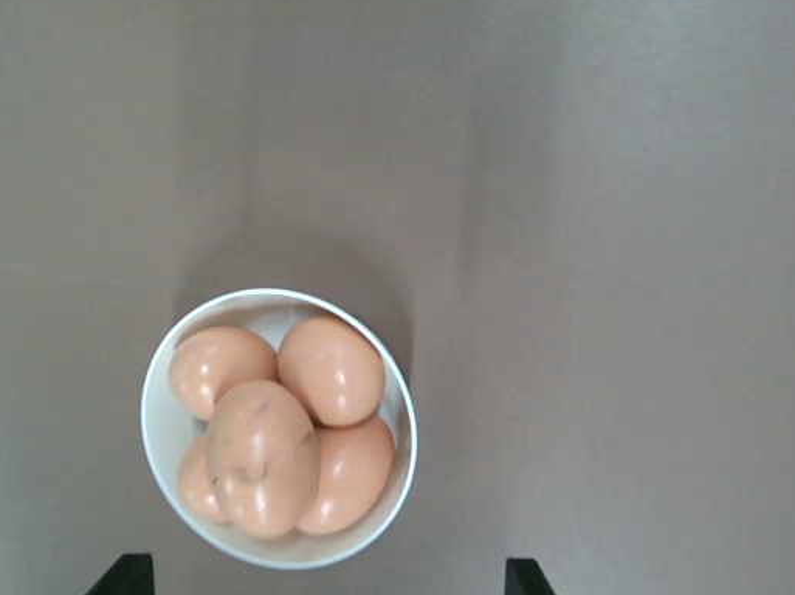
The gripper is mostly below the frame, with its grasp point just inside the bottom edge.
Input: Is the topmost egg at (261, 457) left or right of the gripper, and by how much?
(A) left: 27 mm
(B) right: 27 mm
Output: A
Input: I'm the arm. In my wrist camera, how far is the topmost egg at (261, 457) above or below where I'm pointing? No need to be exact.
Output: Up: 19 mm.
